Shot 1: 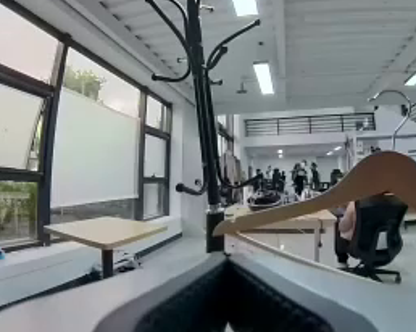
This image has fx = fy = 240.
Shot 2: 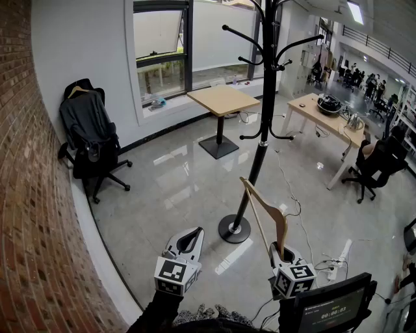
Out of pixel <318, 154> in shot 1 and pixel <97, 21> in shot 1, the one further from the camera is pixel <318, 154> in shot 1.
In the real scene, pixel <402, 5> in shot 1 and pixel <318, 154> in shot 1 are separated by 2.81m, point to point.
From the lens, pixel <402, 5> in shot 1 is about 1.92m away.
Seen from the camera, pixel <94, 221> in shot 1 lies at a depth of 1.80m.
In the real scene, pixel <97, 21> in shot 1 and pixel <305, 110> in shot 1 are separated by 3.68m, point to point.
